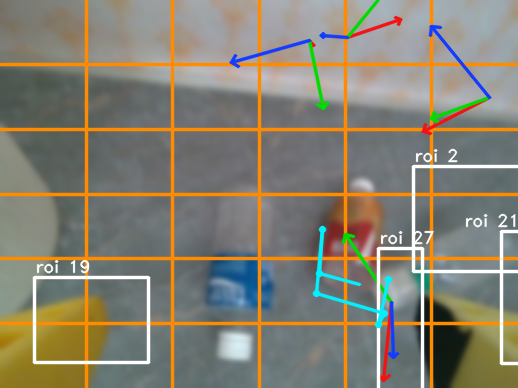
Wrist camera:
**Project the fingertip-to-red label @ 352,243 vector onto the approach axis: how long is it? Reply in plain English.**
The red label @ 352,243 lies ahead of the gripper tips, along the gripper axis, by 0.191 m.

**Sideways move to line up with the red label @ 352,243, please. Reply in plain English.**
The left-right offset of the red label @ 352,243 with respect to the end effector is 0.091 m right.

